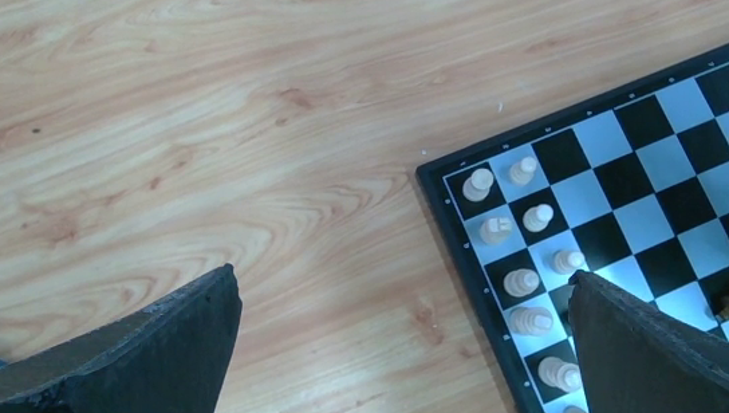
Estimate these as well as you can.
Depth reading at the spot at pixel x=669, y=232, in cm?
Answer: 36.9 cm
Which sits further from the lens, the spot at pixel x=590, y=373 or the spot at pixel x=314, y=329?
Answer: the spot at pixel x=314, y=329
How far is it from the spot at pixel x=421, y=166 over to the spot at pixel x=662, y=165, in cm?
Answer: 16.4 cm
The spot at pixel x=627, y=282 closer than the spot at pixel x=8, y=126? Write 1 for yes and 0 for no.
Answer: 1
